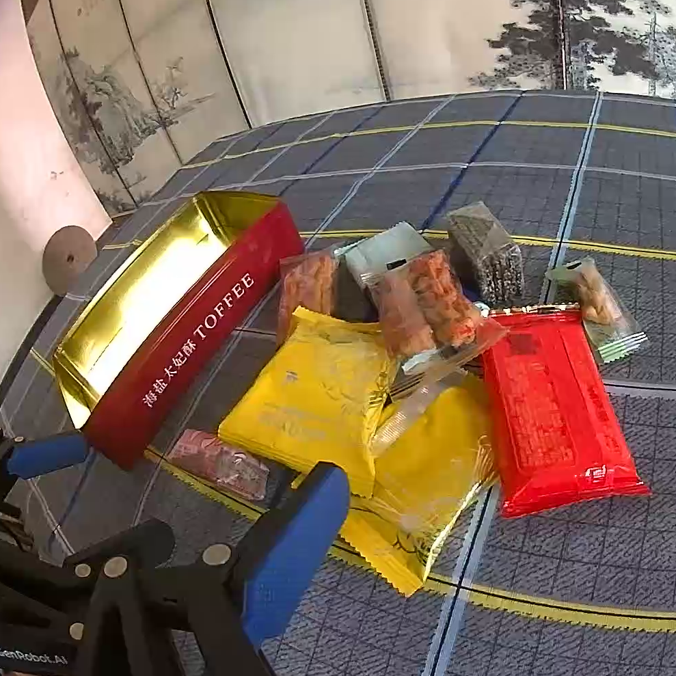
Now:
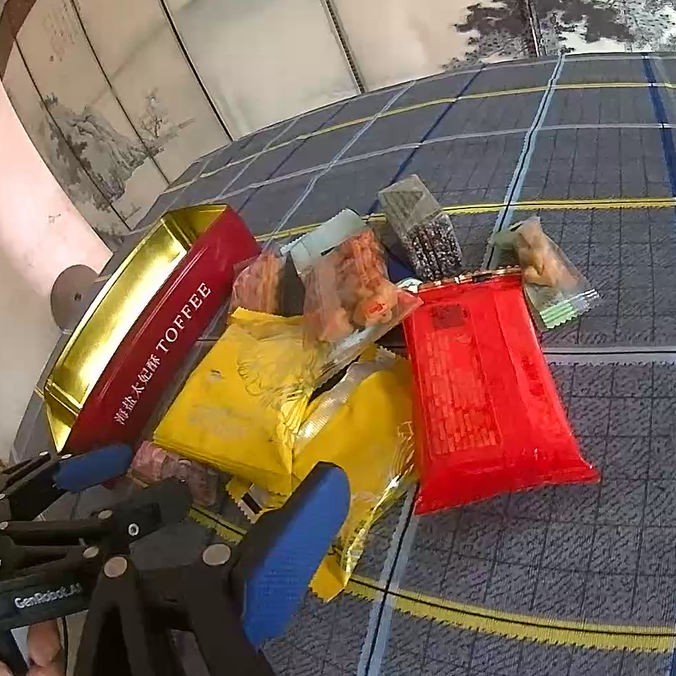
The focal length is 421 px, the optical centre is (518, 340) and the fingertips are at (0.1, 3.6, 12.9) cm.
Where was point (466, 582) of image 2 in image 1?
[535, 577]
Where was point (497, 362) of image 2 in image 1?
[568, 390]
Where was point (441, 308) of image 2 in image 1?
[514, 335]
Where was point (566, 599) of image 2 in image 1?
[621, 590]
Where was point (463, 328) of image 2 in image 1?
[536, 356]
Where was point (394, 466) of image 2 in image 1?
[476, 475]
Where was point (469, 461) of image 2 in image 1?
[548, 474]
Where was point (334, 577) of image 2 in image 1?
[414, 574]
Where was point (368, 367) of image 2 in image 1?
[444, 382]
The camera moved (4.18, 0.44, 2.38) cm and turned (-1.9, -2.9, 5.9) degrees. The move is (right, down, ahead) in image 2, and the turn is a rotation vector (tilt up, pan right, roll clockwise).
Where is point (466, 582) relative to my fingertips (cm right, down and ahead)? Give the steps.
Same point in image 1: (535, 577)
Lens distortion: too large to triangulate
Depth by eye ≈ 12.8 cm
Right of the camera ≈ -1.8 cm
Down from the camera ≈ 8.4 cm
Offset = (right, down, depth) − fingertips = (-1.8, 8.4, 12.8) − (0.1, 3.6, 12.9) = (-1.9, 4.8, -0.1) cm
If I closed now, would that point be between the fingertips? no
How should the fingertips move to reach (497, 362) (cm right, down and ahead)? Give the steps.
Same point in image 1: (568, 390)
Lens distortion: small
Corrected for the turn = (568, 390) rotated by (1.9, 2.9, -5.9) degrees = (594, 370)
Parallax in x = 594 − 497 = 97 px
Pixels from centre = 594 − 518 = 76 px
Depth = (focal length × move right − pixels from centre × move ahead) / parallax = (421 × 4.18 − 76 × 2.38) / 97 = (1759.78 − 180.88) / 97 = 1578.9 / 97 = 16.3 cm
Right of the camera = (x − centre x) × depth / focal length = (497 − 518) × 16.3 / 421 = -0.8 cm
Down from the camera = (y − centre y) × depth / focal length = (362 − 340) × 16.3 / 421 = 0.9 cm
Offset = (right, down, depth) − fingertips = (-0.8, 0.9, 16.3) − (0.1, 3.6, 12.9) = (-0.9, -2.7, 3.4) cm
If I closed now, would that point be between the fingertips? no
